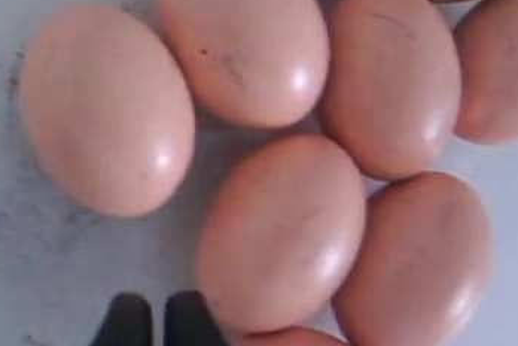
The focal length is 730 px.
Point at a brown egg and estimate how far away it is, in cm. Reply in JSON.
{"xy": [106, 106], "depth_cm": 17.7}
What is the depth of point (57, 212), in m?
0.219
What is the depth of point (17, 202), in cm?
21.6
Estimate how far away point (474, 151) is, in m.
0.258
